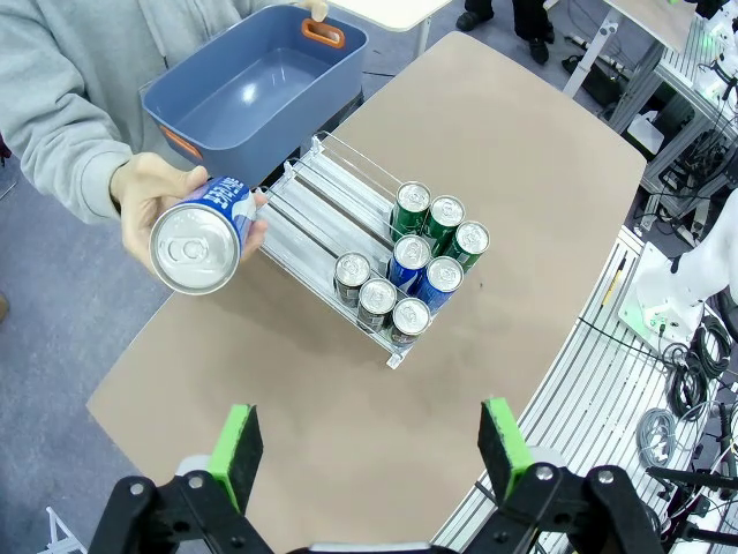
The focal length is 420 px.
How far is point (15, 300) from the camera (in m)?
1.47
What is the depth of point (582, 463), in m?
0.74
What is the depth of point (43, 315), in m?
1.47
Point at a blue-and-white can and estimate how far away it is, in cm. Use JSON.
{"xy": [411, 256], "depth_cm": 56.4}
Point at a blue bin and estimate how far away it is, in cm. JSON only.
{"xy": [242, 103], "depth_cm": 55.6}
